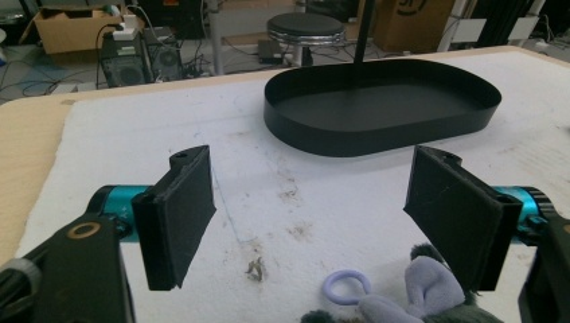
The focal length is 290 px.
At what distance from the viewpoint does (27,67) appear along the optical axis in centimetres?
196.2

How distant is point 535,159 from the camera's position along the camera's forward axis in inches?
11.83

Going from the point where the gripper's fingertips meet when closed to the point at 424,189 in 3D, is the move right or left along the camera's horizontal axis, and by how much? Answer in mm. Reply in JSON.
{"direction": "right", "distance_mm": 40}

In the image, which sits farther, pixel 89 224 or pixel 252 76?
pixel 252 76

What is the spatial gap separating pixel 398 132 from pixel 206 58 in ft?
6.490

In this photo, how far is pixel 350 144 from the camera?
0.911 ft

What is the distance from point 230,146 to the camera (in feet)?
0.967

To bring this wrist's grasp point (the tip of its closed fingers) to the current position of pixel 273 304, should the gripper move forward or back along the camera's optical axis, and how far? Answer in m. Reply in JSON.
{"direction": "forward", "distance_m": 0.059}

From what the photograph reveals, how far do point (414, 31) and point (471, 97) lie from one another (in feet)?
7.773

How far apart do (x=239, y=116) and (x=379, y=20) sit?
2.615 meters

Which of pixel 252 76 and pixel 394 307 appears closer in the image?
pixel 394 307

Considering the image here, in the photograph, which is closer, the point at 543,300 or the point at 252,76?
the point at 543,300

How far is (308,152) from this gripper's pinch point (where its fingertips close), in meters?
0.178

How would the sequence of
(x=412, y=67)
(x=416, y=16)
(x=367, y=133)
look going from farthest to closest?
(x=416, y=16) > (x=412, y=67) > (x=367, y=133)

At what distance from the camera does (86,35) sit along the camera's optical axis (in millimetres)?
2026

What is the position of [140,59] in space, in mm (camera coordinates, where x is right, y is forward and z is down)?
(-641, 1285, -450)

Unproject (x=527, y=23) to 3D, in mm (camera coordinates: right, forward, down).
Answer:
(1403, 1678, -799)

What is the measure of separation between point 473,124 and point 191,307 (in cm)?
33.0

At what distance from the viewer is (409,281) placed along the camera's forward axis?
0.469 feet

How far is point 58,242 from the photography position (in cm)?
6.1

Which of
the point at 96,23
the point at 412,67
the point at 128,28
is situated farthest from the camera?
the point at 96,23

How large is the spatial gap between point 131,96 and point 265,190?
0.792ft

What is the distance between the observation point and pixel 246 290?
0.179 metres

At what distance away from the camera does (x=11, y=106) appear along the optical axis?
34.5 cm

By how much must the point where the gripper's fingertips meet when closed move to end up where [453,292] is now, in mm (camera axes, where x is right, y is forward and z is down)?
(70, 23, 54)

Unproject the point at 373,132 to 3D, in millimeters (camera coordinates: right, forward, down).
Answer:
(82, 274, -27)

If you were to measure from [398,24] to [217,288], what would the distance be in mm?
2665
